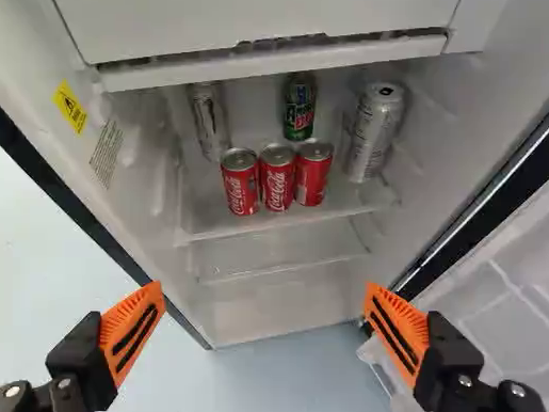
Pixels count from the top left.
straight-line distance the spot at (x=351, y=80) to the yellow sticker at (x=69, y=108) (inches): 20
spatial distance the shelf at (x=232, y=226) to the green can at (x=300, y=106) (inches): 11
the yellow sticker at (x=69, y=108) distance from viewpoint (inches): 8
